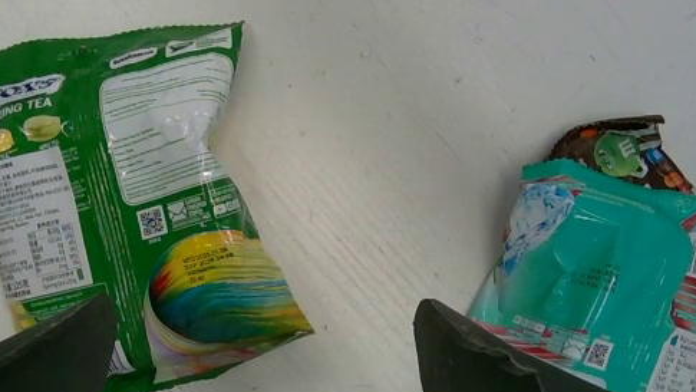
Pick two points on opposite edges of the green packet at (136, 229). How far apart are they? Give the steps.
Real span ≈ 16.1 cm
Endpoints: (93, 39), (172, 384)
Apparent span = sqrt((172 - 93)^2 + (384 - 39)^2) = 354 px
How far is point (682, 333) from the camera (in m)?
0.23
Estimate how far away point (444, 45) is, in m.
0.27
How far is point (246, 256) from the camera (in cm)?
22.7
